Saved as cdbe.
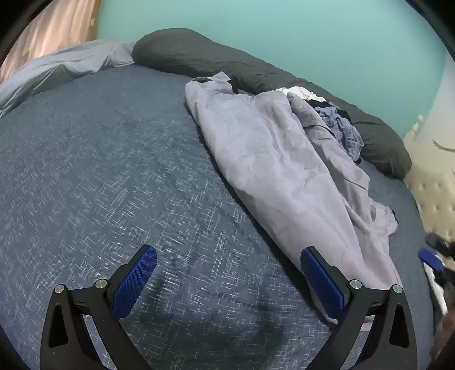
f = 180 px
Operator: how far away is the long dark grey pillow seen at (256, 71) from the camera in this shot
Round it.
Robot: 0.71 meters
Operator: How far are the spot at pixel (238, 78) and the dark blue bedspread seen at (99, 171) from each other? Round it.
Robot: 0.75 meters
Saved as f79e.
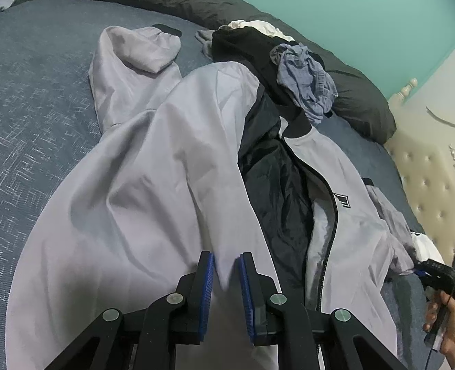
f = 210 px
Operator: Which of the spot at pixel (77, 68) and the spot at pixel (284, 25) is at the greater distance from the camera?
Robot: The spot at pixel (284, 25)
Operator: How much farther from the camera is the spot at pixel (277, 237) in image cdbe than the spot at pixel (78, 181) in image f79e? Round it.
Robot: 0.11 meters
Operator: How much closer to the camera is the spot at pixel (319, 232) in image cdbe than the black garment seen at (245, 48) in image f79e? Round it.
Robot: 0.27 meters
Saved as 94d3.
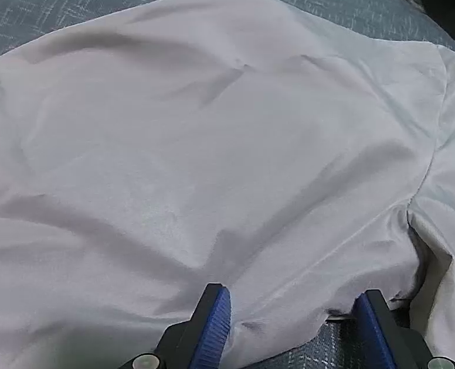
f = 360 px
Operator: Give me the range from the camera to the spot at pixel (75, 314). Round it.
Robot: 0.10 meters
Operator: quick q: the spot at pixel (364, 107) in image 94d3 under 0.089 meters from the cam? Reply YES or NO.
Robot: NO
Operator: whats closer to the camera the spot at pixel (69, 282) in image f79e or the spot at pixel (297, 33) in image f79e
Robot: The spot at pixel (69, 282) in image f79e
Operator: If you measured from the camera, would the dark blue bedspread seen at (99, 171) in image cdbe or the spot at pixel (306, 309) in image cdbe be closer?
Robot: The spot at pixel (306, 309) in image cdbe
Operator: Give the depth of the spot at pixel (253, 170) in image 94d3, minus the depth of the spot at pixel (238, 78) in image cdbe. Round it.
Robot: -0.57 meters
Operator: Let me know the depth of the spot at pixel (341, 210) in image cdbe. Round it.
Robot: 0.20 meters
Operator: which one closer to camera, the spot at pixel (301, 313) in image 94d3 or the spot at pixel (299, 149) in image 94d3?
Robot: The spot at pixel (301, 313) in image 94d3
